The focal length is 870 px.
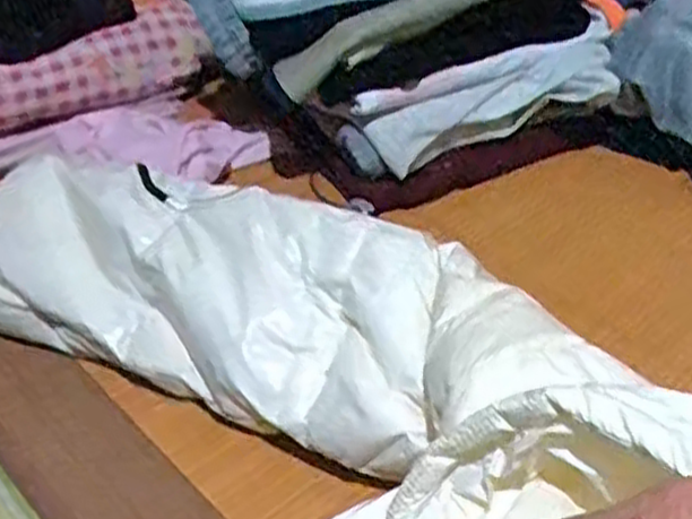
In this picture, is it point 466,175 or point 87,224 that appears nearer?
point 87,224

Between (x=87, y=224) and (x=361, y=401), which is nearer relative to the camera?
(x=361, y=401)

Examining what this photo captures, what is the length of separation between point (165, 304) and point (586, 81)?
0.382m

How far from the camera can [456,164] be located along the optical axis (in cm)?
69.9

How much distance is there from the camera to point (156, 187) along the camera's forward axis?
0.585m

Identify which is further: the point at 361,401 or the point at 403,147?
the point at 403,147

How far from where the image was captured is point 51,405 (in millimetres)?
562

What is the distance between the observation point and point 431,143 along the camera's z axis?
2.250 ft

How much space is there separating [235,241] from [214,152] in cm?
22.5

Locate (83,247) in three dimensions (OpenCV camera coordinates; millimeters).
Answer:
(-167, -7, 576)

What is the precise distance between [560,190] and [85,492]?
1.379ft

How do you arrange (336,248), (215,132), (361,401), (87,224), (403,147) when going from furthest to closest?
(215,132)
(403,147)
(87,224)
(336,248)
(361,401)

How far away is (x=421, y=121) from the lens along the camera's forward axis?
678 mm

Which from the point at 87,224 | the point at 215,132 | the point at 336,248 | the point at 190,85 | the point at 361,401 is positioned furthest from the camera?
the point at 190,85

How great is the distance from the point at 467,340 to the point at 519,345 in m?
0.026

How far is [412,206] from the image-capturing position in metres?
0.702

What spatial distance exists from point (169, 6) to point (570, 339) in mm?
584

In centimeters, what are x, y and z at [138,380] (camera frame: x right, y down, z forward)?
(-13.3, 7.9, 57.1)

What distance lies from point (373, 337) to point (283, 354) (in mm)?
52

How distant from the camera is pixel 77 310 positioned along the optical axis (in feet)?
1.899

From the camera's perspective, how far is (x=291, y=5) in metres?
0.692

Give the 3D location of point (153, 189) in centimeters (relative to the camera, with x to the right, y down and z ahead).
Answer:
(-12.5, -4.5, 58.7)

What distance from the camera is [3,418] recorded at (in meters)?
0.555
